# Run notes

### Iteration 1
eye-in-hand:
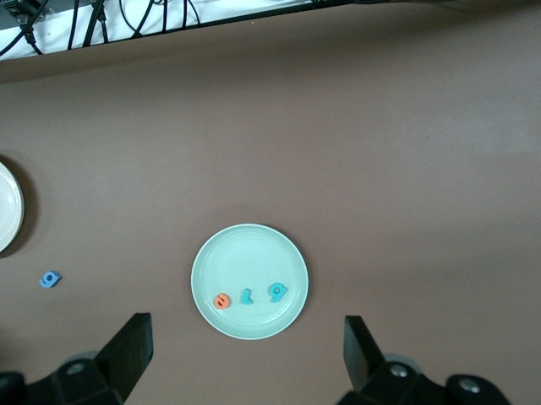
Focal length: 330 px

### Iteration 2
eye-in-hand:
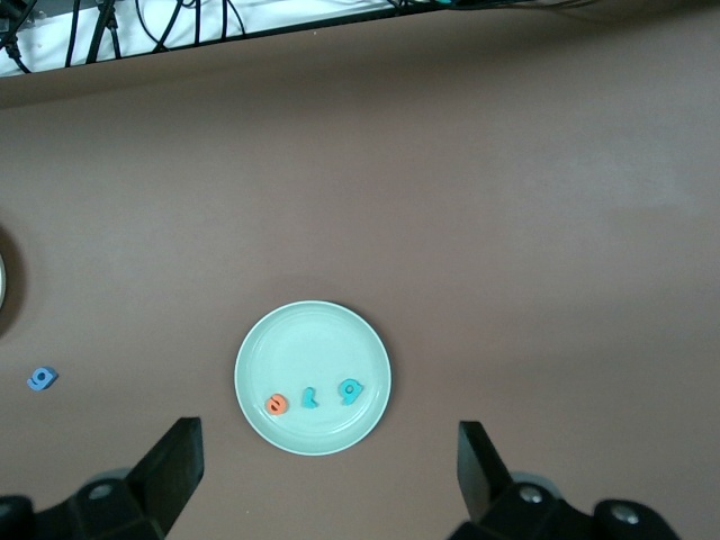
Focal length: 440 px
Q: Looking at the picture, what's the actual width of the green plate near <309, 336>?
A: roughly 0.20 m
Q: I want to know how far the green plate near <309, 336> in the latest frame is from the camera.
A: 0.57 m from the camera.
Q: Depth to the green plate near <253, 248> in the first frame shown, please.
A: It's about 0.57 m away.
